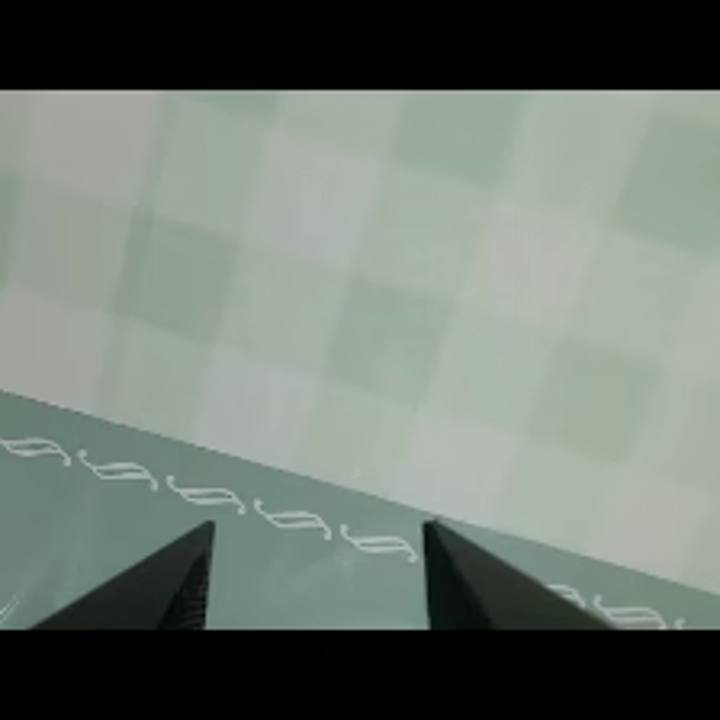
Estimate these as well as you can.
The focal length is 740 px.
Operator: How far away from the viewer does the spot at (213, 499) sit? [centimeters] Round it. Number only.
Robot: 29
Operator: Distance from camera: which is greater, the spot at (268, 400) or the spot at (136, 586)?
Robot: spot at (268, 400)
Operator: Say the depth of the spot at (316, 207). [centimeters] Round it. Number only.
Robot: 26
Operator: Need depth of the spot at (339, 480) from the camera. [centimeters] Round it. Number only.
Robot: 29
